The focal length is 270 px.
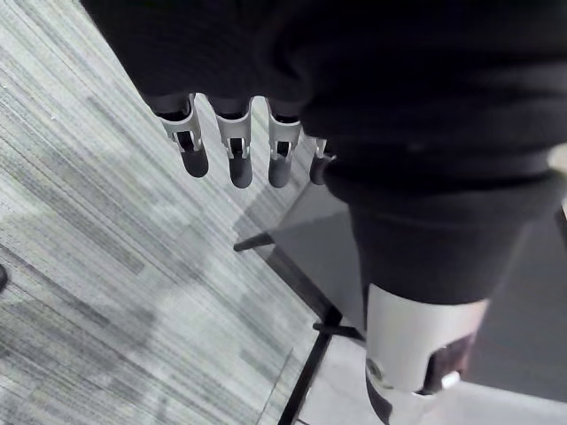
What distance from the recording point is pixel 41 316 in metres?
0.491

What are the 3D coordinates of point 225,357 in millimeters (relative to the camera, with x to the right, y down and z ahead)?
(-171, 353, 694)

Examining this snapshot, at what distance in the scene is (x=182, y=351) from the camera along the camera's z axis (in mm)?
631

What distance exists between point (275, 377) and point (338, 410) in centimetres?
19.1

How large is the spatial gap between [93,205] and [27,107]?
0.218 meters

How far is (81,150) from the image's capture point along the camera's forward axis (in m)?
0.555

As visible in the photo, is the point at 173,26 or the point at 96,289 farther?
the point at 96,289

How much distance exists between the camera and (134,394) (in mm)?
560

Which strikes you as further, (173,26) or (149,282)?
(149,282)

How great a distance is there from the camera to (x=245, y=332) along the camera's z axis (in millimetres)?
737

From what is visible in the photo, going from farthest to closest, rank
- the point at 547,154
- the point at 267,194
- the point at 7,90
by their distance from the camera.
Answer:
the point at 267,194 > the point at 7,90 > the point at 547,154

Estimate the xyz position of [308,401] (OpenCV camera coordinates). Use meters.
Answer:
(0.050, 0.530, 0.787)

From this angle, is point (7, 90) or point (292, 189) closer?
point (7, 90)

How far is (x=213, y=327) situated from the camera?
682 mm

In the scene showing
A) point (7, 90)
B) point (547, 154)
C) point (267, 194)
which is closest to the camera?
point (547, 154)

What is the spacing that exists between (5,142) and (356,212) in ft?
2.304

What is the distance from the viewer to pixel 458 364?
0.084 meters

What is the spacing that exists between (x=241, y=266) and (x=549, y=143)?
0.738 meters

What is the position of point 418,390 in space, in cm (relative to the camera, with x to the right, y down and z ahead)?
(4.2, 5.6, 8.8)

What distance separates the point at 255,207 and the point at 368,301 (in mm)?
719

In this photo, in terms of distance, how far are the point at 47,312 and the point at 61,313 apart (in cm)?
2.2

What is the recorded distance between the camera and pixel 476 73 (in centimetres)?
4.4

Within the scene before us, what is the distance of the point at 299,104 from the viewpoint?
6.7cm
